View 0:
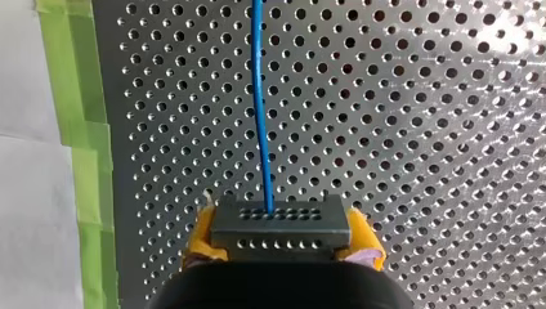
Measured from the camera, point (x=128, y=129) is 36 cm away.
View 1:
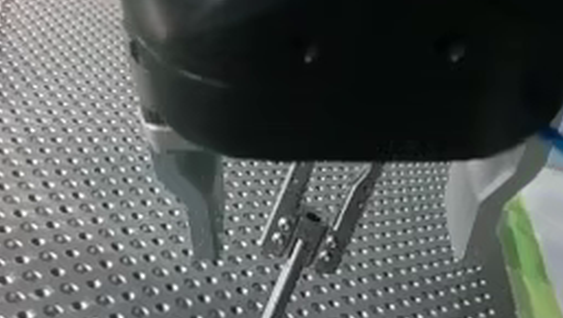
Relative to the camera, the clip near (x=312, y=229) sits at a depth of 25 cm.
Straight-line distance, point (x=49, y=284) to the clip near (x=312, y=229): 17 cm.
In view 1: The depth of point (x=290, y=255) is 26 cm.
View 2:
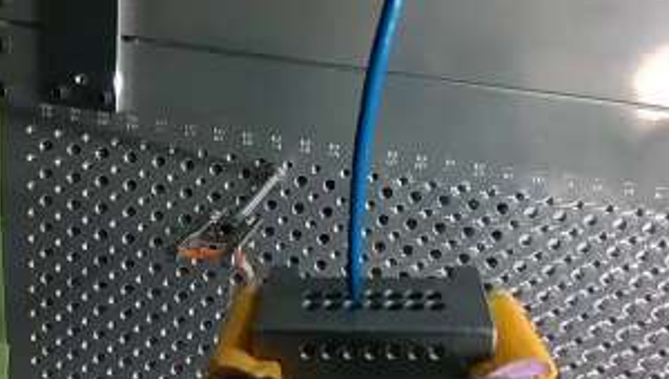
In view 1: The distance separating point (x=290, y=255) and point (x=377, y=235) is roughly 28 cm.
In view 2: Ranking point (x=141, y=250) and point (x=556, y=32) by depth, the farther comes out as point (x=141, y=250).
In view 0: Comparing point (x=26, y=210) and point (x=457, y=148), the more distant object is point (x=26, y=210).
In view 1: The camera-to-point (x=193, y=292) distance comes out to 39 cm.
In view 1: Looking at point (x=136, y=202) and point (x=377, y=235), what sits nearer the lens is point (x=136, y=202).
